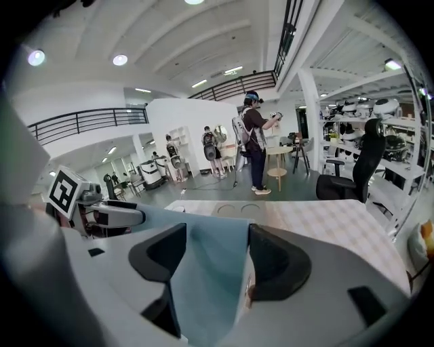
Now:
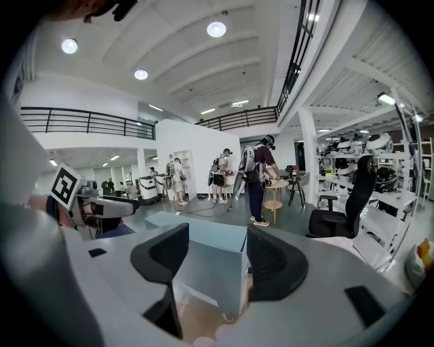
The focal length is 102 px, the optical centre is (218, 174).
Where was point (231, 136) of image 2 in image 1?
[228, 105]
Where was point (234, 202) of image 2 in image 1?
[238, 174]
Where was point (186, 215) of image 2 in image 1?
[190, 194]
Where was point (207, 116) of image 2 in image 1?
[199, 88]
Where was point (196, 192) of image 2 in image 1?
[199, 169]
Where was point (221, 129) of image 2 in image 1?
[216, 99]
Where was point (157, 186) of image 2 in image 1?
[159, 169]
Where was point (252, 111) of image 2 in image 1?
[248, 77]
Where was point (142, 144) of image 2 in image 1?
[136, 130]
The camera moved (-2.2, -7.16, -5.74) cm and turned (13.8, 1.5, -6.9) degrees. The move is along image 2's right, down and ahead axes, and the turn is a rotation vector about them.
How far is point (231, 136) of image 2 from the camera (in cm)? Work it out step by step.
Match in image 1: (228, 105)
Lens distortion: too large to triangulate
Depth by eye: about 333.7 cm
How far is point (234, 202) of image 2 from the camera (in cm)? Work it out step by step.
Match in image 1: (238, 174)
Lens distortion: small
Corrected for the turn = (238, 174) rotated by (-13.8, -1.5, 6.9) degrees = (234, 201)
Disparity in y = 201 - 202 = -1 px, too small to triangulate
Depth by eye: about 292.4 cm
